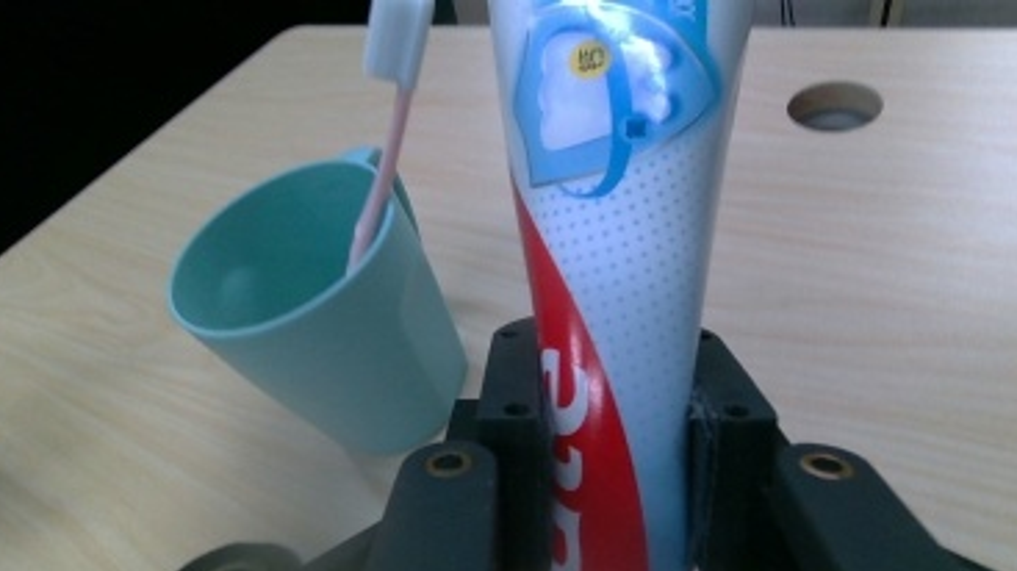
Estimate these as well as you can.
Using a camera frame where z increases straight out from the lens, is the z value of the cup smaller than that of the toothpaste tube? no
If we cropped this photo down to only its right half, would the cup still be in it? no
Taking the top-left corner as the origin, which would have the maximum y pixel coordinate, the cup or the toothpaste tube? the cup
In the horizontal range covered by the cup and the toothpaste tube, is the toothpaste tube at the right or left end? right
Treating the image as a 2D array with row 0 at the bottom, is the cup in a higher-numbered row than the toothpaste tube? no
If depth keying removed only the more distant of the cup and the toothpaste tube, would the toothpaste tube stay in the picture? yes
